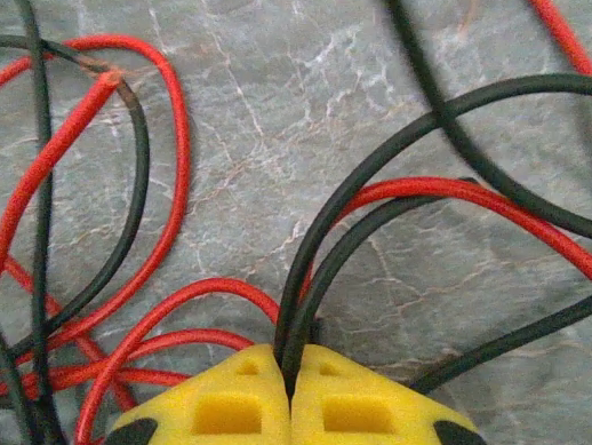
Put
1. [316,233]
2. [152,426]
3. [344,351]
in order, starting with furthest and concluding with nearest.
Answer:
[344,351], [316,233], [152,426]

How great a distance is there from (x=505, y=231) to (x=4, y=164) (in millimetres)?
133

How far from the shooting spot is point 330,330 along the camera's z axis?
0.349ft

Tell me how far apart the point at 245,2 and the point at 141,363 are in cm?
9.6

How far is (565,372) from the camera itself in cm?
9.7

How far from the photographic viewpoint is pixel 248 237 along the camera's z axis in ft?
0.364

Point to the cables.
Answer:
(439, 187)

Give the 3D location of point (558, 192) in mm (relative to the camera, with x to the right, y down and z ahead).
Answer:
(59, -7, 99)

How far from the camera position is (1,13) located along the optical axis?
0.417 ft

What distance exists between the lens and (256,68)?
0.113 m

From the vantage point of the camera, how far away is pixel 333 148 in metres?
0.108

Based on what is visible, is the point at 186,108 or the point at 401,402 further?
the point at 186,108

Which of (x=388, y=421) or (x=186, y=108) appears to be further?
(x=186, y=108)

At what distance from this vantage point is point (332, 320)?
0.106 meters

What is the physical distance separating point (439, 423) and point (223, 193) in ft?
0.235

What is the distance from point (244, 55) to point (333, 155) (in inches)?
1.39

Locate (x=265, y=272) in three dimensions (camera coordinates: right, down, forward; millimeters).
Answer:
(-7, 12, 110)

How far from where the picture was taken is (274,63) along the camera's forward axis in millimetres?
112
